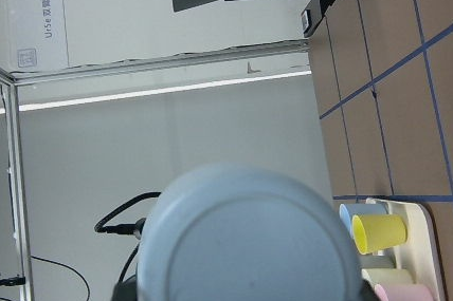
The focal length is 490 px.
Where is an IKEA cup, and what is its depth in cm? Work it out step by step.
Pixel: (378, 232)
Endpoints: (379, 214), (379, 249)
Span in pixels = 249 − 214 = 35 px
Real span ≈ 6.5 cm
Depth = focal length × real span ÷ span in pixels = 490 × 6.5 ÷ 35 = 91.0 cm
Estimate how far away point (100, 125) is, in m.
2.618
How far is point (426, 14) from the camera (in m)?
0.753
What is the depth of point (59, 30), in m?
2.696
